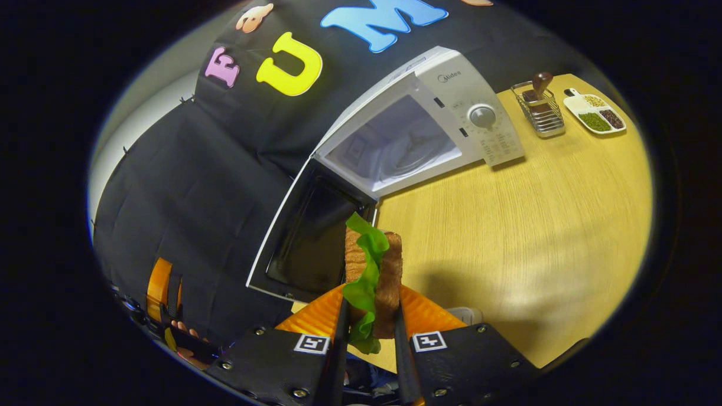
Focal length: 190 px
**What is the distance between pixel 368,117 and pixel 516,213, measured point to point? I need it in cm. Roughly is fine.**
31 centimeters

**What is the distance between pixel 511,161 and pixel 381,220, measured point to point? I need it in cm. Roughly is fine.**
33 centimeters

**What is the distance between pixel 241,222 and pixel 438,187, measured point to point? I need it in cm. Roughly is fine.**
122 centimeters

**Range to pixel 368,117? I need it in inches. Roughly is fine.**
12 inches

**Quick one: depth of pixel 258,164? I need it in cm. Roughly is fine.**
100 centimeters

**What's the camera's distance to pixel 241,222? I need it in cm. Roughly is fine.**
110 centimeters

